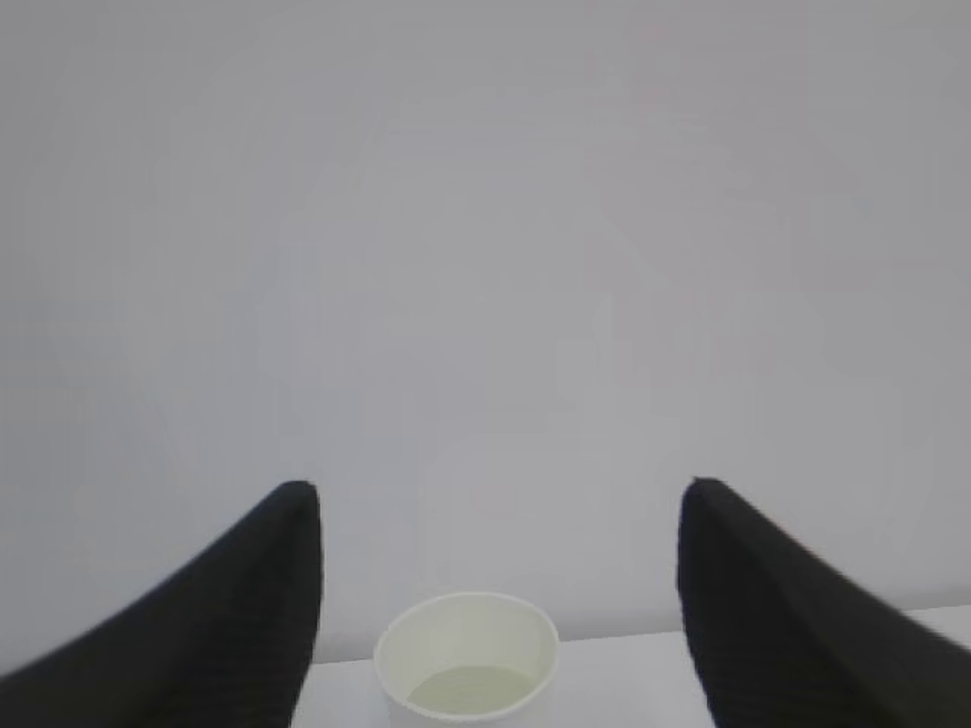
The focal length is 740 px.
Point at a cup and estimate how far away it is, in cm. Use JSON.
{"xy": [471, 655], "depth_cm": 39.0}
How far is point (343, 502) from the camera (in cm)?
49.5
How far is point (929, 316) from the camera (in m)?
0.481
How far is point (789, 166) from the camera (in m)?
0.440
